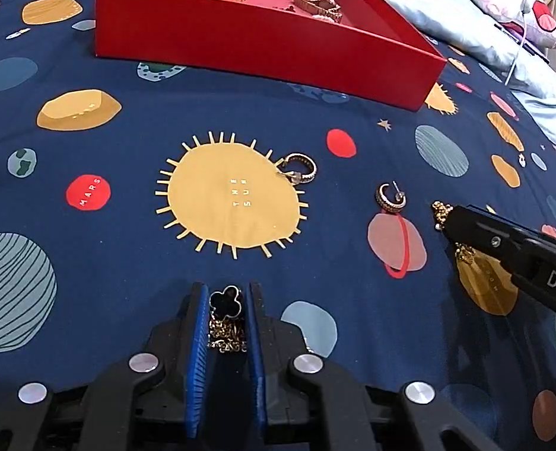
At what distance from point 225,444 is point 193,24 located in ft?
0.686

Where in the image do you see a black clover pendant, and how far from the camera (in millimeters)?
(226,303), 128 millimeters

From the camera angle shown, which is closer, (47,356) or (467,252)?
(47,356)

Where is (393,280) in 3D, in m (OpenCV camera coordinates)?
(0.053, 0.025, 0.161)

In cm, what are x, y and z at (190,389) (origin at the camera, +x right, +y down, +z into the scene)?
(-1.7, 3.5, 7.0)

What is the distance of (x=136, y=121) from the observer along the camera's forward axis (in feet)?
0.555

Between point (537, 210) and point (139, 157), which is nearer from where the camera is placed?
point (139, 157)

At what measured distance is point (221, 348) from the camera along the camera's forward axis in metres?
0.119

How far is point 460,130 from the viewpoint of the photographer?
10.87 inches

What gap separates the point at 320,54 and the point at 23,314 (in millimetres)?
214

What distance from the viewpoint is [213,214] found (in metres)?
0.151

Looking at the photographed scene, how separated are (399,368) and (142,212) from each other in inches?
4.82

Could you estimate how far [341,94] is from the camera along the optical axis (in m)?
0.240

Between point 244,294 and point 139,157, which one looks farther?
point 139,157

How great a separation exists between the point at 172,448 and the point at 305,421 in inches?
2.16

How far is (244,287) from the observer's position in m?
0.136

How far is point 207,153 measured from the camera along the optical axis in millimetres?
171

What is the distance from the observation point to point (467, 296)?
0.170 meters
